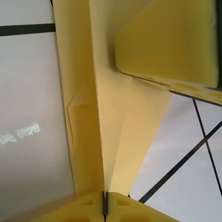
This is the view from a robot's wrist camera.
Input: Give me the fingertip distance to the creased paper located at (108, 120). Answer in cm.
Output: The gap is 3.7 cm.
